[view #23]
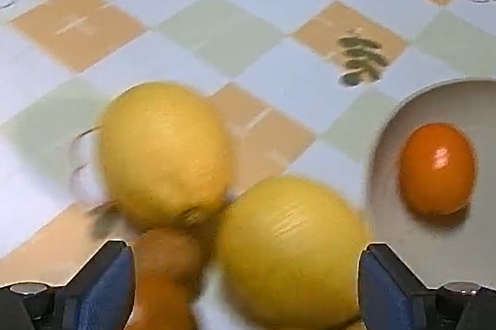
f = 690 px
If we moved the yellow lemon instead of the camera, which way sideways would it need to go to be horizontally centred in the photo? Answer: right
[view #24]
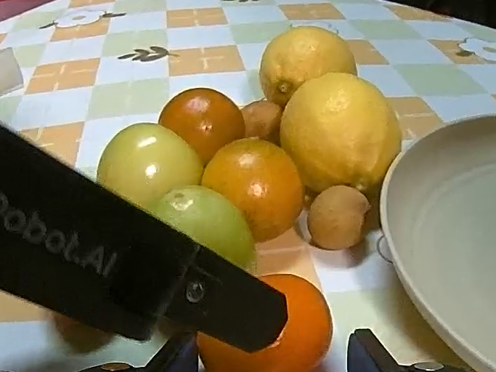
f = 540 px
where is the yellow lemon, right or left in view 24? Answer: right
